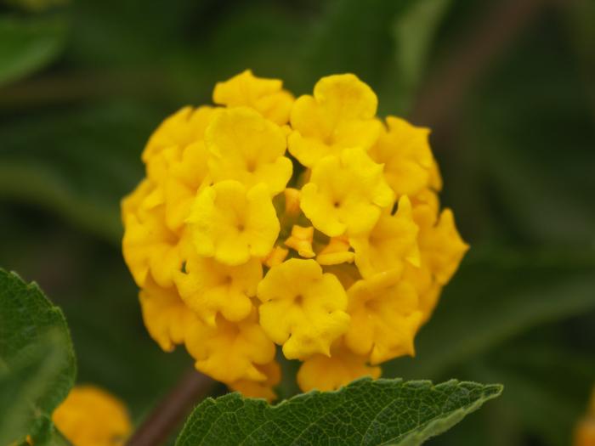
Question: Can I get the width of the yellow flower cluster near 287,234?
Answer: 3.4 centimetres

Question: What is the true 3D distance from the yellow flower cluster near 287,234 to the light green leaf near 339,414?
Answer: 2.0 centimetres

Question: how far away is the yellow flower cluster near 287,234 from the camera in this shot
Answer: 16.2 centimetres

